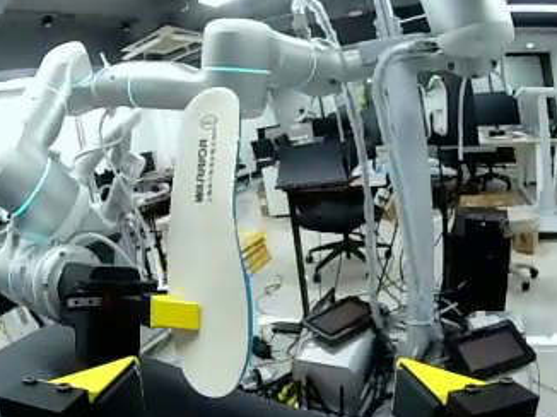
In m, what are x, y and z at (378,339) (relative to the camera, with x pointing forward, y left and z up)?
(1.207, -0.364, -0.466)

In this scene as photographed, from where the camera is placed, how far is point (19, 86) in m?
3.942

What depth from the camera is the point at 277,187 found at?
68.66 inches

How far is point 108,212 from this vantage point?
6.173 feet

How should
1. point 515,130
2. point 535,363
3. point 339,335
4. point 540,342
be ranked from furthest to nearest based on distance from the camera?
point 515,130
point 540,342
point 339,335
point 535,363

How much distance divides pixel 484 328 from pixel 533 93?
2.907m

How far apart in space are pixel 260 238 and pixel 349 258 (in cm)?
77.1

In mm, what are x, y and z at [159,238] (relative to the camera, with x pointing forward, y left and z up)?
(2525, 863, -210)

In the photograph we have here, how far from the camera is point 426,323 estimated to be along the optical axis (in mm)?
1025

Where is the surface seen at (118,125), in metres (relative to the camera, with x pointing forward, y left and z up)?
(1.382, 0.662, 0.357)

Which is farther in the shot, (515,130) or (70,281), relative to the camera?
(515,130)

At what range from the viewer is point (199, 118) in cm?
29.9

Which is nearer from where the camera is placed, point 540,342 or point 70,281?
point 70,281

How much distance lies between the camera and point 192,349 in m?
0.268

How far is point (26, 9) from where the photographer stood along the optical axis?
10.675ft

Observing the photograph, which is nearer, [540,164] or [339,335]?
[339,335]

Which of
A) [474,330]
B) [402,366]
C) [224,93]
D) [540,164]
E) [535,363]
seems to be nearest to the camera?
[402,366]

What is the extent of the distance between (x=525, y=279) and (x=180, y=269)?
92.96 inches

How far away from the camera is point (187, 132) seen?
304mm

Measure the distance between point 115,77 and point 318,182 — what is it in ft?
3.703

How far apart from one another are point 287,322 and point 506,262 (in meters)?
1.226

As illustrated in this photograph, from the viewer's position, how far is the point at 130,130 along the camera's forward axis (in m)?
1.541

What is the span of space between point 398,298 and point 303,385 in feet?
1.743
